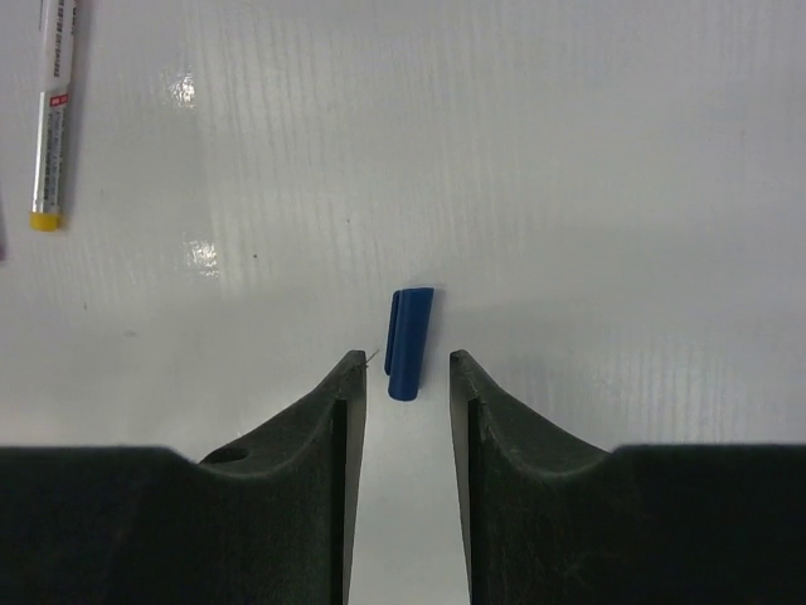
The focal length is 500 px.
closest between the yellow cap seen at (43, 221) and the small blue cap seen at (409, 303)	the small blue cap
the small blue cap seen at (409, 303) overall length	4.0 centimeters
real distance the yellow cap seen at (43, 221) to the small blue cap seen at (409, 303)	15.4 centimeters
